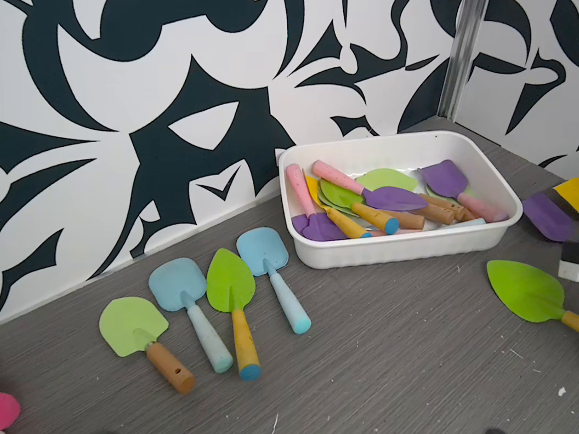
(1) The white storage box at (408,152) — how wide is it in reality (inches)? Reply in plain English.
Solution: I'd say 14.0 inches.
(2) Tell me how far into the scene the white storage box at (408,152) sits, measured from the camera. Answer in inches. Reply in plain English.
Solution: Estimated at 27.9 inches.
